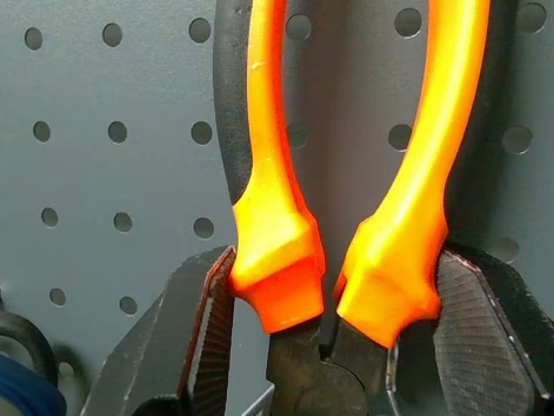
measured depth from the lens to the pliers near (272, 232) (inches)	3
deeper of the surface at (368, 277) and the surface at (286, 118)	surface at (286, 118)
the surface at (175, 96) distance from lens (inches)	5
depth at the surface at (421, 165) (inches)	3
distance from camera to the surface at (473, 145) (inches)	3
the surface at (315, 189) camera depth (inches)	4
